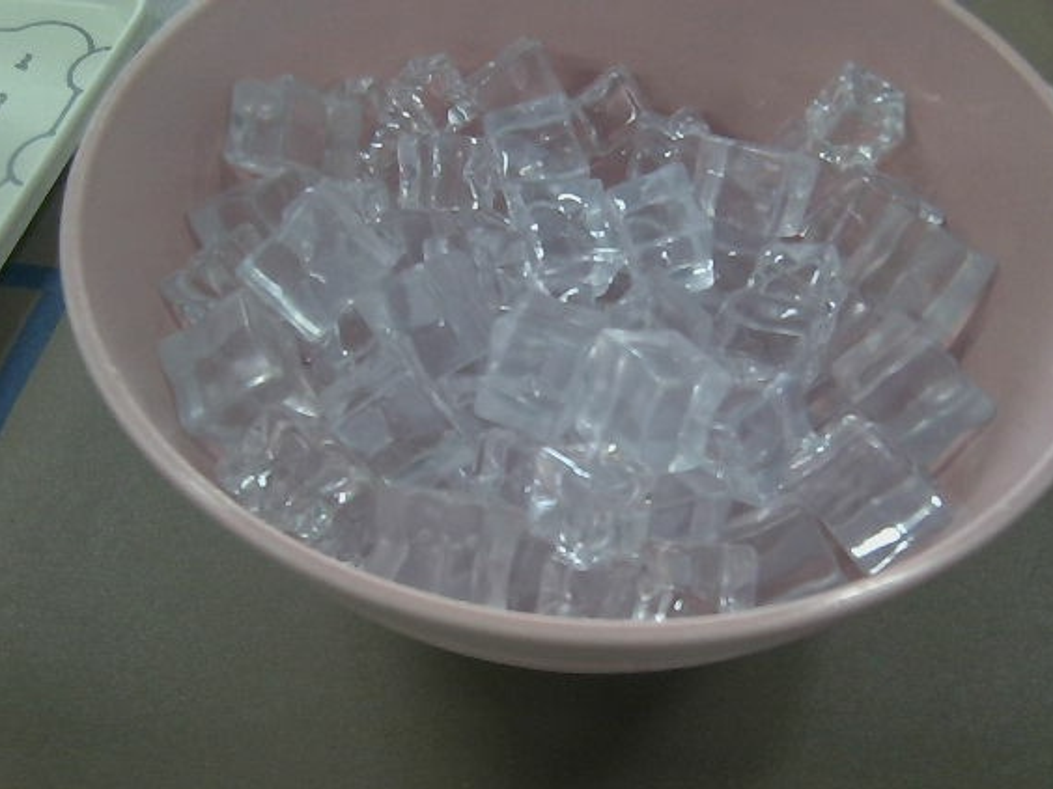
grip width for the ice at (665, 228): 22 mm.
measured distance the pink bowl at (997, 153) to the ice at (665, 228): 77 mm.
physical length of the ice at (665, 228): 32 mm.
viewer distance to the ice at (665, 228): 213 mm.
